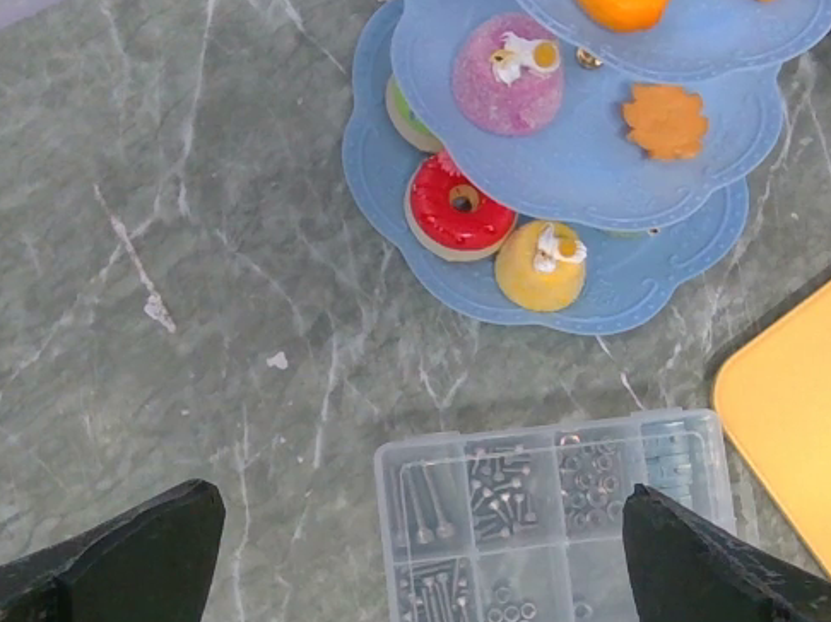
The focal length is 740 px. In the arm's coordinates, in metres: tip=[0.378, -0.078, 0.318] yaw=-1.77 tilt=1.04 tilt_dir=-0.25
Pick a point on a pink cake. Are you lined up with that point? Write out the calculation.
Pink cake: at (506, 81)
Going straight down, the gripper lands at: (399, 513)
Gap right in the image ~ 0.043 m
Gap up in the image ~ 0.195 m
Image right, in the arm's axes = (cos(yaw), sin(yaw)) = (cos(-1.77), sin(-1.77)) = (-0.198, -0.980)
Image up, in the arm's axes = (-sin(yaw), cos(yaw)) = (0.980, -0.198)
Move = gap right * image right + gap up * image up = 0.043 * (-0.198, -0.980) + 0.195 * (0.980, -0.198) = (0.183, -0.081) m
Goal = tip + move = (0.378, -0.078) + (0.183, -0.081) = (0.561, -0.159) m
Distance to move = sqrt(0.183**2 + (-0.081)**2) = 0.200 m
Lined up (within 0.02 m)? 0.200 >= 0.02, so no
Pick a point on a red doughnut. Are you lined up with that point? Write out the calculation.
Red doughnut: at (462, 224)
Going straight down, the gripper lands at: (399, 513)
Gap right in the image ~ 0.033 m
Gap up in the image ~ 0.169 m
Image right, in the arm's axes = (cos(yaw), sin(yaw)) = (cos(-1.77), sin(-1.77)) = (-0.198, -0.980)
Image up, in the arm's axes = (-sin(yaw), cos(yaw)) = (0.980, -0.198)
Move = gap right * image right + gap up * image up = 0.033 * (-0.198, -0.980) + 0.169 * (0.980, -0.198) = (0.159, -0.066) m
Goal = tip + move = (0.378, -0.078) + (0.159, -0.066) = (0.537, -0.144) m
Distance to move = sqrt(0.159**2 + (-0.066)**2) = 0.172 m
Lined up (within 0.02 m)? 0.172 >= 0.02, so no
